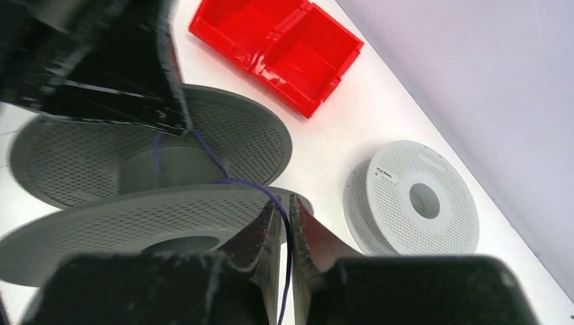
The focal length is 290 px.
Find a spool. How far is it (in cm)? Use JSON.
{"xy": [411, 214], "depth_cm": 40.2}
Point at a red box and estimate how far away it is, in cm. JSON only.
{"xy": [277, 36], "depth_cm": 44.1}
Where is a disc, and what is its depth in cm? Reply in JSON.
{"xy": [68, 230], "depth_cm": 12.9}
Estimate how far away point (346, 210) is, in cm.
44.8
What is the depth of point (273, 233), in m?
0.102
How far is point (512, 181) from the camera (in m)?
0.551
